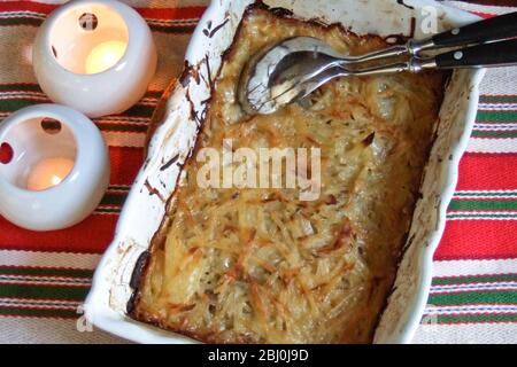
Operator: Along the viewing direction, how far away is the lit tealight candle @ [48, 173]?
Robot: Depth: 0.784 meters.
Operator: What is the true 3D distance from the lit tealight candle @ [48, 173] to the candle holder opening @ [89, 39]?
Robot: Best guess: 0.109 meters.
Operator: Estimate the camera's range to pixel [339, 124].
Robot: Approximately 0.773 meters.
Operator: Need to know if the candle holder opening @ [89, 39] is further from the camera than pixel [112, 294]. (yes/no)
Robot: Yes
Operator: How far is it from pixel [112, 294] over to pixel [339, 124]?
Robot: Estimated: 0.200 meters.
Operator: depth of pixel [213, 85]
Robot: 0.782 meters, roughly.
